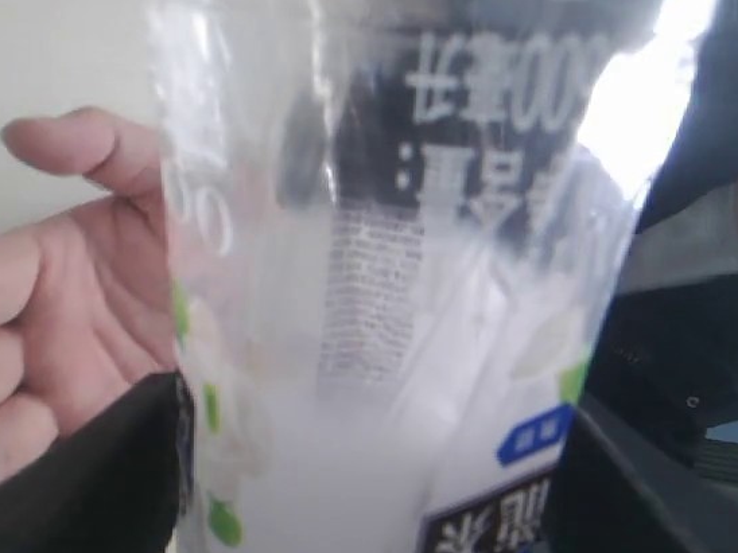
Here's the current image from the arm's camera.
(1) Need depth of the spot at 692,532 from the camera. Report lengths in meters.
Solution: 0.07 m
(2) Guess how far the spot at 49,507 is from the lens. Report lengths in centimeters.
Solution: 7 cm
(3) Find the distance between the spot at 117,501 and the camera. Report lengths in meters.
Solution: 0.09 m
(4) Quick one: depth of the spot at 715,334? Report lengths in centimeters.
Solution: 64 cm
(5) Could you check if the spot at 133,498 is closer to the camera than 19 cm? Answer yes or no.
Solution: Yes
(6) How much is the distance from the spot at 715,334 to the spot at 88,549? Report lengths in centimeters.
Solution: 67 cm
